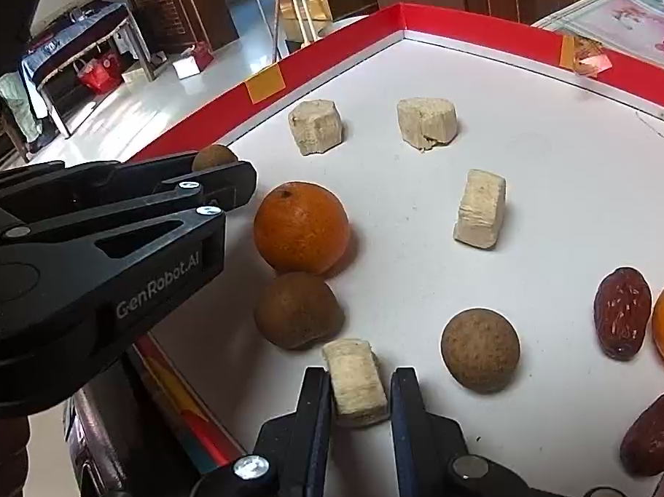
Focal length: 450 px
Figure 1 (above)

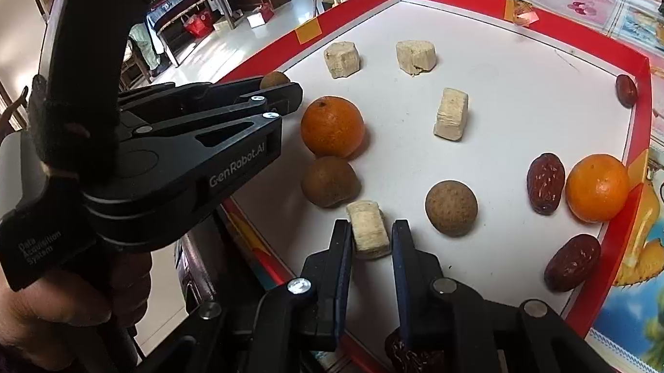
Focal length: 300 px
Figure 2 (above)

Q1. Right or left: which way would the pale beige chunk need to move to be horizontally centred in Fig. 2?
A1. left

